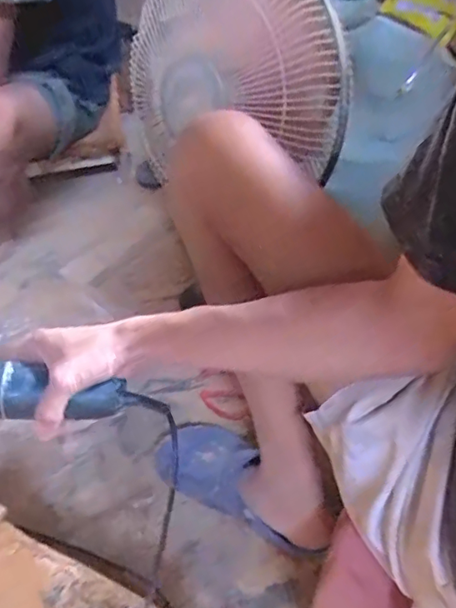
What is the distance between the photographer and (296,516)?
673mm

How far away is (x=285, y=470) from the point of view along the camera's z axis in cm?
66.3

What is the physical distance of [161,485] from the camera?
817mm

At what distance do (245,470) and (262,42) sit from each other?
0.560m

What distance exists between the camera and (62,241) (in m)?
1.119

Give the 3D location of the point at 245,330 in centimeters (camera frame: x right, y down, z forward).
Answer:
(1.5, 2.5, 49.0)

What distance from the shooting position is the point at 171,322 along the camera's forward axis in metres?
0.498

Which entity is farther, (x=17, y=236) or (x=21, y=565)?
(x=17, y=236)

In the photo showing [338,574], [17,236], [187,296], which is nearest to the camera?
[338,574]

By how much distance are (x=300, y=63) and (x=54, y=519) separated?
708 mm

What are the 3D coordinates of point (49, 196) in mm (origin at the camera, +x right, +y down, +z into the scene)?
(-395, -237, 1162)

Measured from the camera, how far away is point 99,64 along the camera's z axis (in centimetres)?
116.4

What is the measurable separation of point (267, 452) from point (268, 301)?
0.832 feet

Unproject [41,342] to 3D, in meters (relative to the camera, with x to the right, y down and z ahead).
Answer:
(-0.184, 0.039, 0.515)

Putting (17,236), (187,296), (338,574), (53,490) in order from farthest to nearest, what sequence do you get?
(17,236), (187,296), (53,490), (338,574)

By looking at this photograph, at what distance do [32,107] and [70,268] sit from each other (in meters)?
0.315

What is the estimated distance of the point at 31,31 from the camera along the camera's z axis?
2.734ft

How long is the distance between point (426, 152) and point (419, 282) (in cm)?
10.1

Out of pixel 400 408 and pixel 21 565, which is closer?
pixel 400 408

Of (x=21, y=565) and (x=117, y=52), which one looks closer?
(x=21, y=565)

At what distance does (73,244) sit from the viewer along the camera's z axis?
3.641 feet

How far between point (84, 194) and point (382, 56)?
2.208 feet

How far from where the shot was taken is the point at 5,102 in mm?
763
